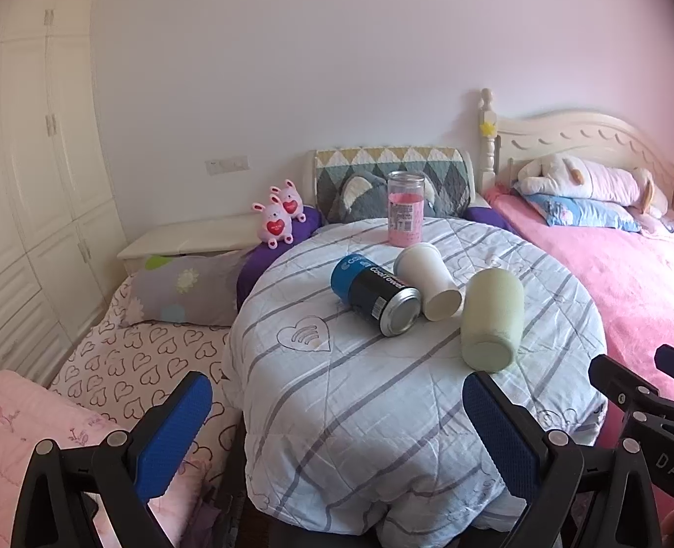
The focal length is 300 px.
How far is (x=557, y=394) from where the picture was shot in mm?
242

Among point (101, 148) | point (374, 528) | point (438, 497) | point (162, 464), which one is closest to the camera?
point (162, 464)

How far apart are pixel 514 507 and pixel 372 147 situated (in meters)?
1.391

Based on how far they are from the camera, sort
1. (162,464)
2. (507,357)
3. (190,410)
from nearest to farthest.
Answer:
(162,464), (190,410), (507,357)

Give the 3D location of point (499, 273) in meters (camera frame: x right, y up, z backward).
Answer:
(0.196, 0.003, -0.330)

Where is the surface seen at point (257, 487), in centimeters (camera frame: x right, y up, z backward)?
(-10.1, -27.0, -30.6)

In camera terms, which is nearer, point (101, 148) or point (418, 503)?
point (418, 503)

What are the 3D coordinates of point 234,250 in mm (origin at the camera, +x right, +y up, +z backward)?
(-457, 106, -1307)

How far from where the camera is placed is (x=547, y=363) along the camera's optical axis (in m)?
0.281

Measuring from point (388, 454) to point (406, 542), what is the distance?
0.576ft

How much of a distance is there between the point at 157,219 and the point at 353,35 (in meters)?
1.578

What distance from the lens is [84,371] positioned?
876mm

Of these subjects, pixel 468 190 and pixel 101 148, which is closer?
pixel 468 190

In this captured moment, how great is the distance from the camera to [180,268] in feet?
3.883

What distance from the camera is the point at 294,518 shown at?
0.284 meters

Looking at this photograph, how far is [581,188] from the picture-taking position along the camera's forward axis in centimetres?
102.3

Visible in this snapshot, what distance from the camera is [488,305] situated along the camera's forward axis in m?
0.298

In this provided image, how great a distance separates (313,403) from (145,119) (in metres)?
1.887

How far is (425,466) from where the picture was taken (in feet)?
0.739

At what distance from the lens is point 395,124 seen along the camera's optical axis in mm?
1310

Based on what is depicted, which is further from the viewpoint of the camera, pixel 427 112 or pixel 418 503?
pixel 427 112

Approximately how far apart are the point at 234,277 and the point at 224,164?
0.764 metres

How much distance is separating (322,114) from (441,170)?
61.8 cm
